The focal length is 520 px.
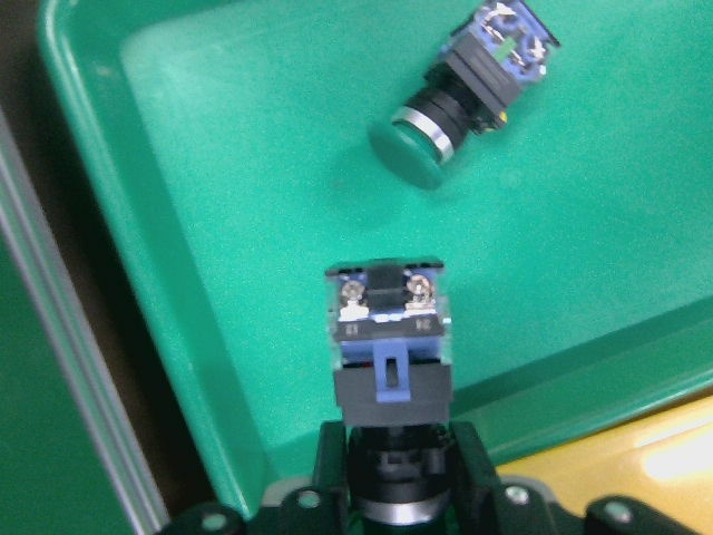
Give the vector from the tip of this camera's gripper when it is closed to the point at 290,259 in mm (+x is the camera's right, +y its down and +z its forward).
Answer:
(-42, -61, 70)

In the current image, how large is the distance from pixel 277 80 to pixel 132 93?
5.9 cm

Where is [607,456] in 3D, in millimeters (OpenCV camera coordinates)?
(117, 89, 243)

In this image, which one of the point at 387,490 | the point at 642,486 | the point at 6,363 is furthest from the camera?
the point at 642,486

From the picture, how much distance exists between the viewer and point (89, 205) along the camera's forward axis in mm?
212

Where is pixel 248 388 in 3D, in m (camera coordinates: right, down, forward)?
(-0.050, 0.055, 0.237)

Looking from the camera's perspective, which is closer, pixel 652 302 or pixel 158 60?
pixel 158 60

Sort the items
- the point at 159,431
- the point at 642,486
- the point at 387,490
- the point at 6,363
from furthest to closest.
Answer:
the point at 642,486, the point at 159,431, the point at 6,363, the point at 387,490

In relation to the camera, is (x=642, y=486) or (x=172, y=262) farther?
(x=642, y=486)

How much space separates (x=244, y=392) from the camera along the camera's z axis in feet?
0.78

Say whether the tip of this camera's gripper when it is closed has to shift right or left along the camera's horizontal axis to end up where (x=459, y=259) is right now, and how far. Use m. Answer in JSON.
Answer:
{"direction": "right", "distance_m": 0.035}

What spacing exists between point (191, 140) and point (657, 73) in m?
0.22

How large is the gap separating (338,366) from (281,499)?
0.114ft

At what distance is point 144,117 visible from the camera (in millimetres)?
211

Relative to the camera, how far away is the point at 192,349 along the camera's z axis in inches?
8.28

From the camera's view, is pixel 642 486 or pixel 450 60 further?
pixel 642 486

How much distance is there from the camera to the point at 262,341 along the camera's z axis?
234mm

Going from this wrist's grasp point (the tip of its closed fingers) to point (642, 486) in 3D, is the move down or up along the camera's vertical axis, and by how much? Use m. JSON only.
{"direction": "down", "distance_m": 0.062}

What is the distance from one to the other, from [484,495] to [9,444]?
140 millimetres

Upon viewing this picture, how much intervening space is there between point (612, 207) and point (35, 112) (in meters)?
0.26

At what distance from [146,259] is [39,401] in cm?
6.3

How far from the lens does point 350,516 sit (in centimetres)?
13.4

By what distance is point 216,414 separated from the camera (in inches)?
8.50

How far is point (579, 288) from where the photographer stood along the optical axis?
0.26 m

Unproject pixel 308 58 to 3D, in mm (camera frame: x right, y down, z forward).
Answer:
(-21, -88, 217)

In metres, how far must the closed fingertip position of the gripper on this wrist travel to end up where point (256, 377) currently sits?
0.10

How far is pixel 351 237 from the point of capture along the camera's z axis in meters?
0.23
